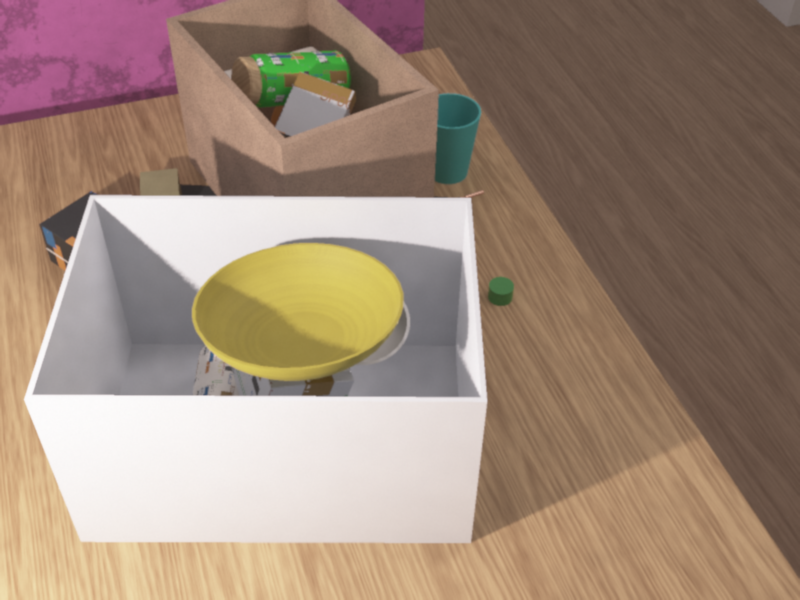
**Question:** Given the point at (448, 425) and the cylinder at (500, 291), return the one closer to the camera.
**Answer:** The point at (448, 425).

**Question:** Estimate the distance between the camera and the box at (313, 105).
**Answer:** Approx. 4.0 ft.

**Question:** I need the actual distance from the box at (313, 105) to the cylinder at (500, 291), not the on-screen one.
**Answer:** Approx. 1.0 ft.

